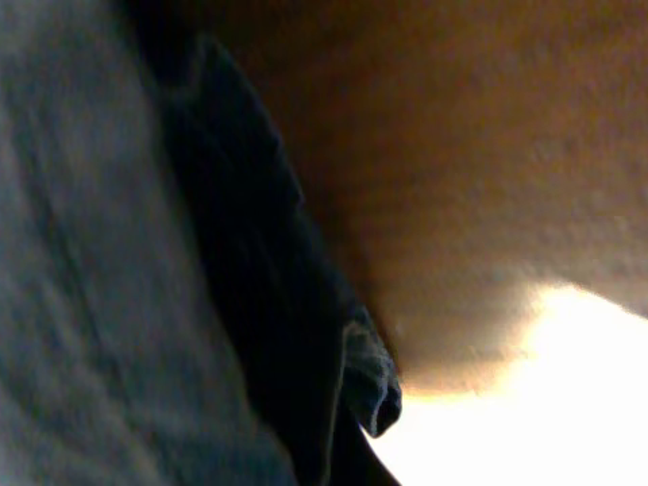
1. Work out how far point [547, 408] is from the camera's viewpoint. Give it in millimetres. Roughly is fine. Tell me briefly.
Depth: 76 mm.
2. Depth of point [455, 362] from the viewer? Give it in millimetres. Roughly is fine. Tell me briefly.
Around 79 mm.
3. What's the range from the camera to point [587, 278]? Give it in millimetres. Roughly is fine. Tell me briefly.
62 mm or so.
